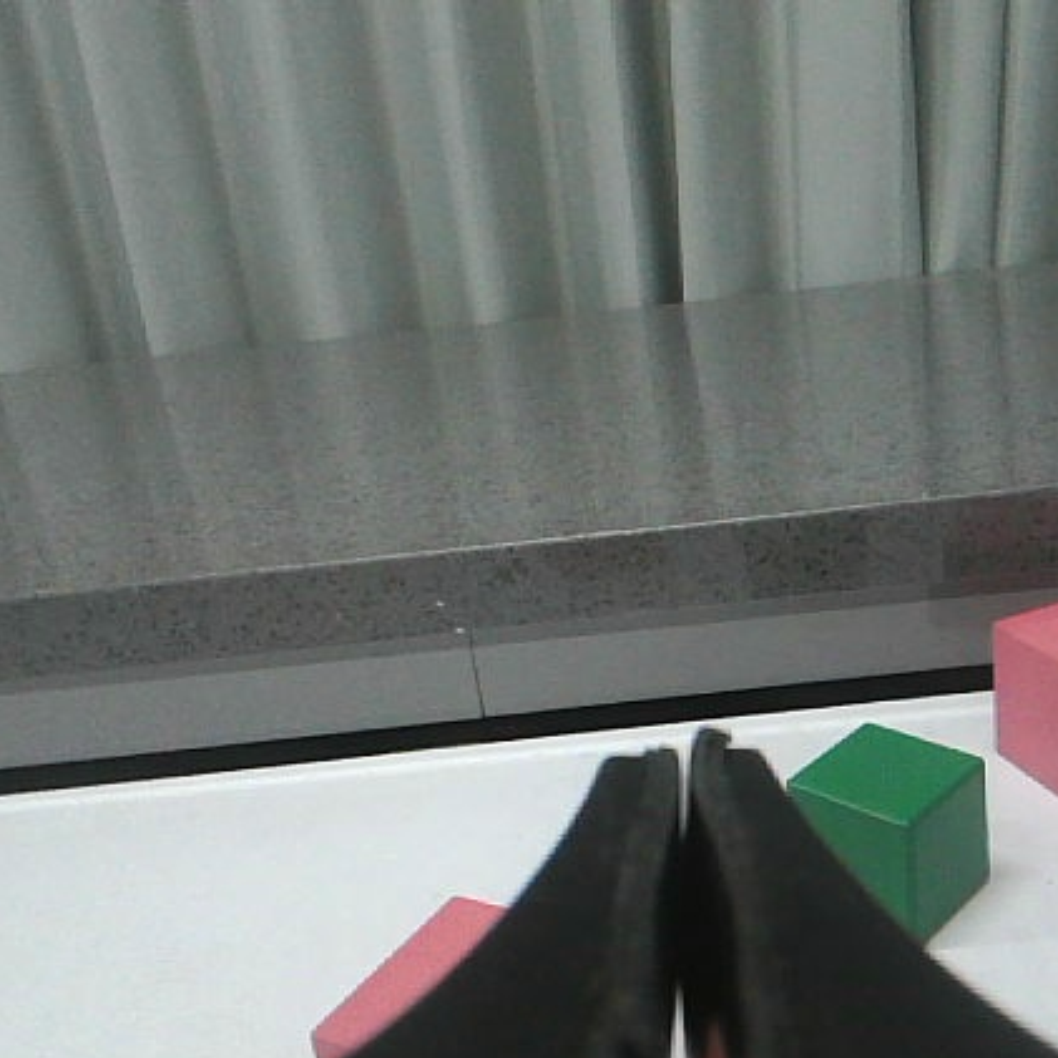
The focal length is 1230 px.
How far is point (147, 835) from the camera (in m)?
0.53
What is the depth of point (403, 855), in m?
0.49
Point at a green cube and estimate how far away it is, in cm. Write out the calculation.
Position in the image: (893, 802)
Endpoints: (843, 739), (982, 885)
Apparent span = √((982 − 843)² + (885 − 739)²) = 202 px
Physical span ≈ 6.8 cm
Depth = focal length × physical span / apparent span = 1230 × 6.8 / 202 = 41.4 cm
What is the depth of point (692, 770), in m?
0.12
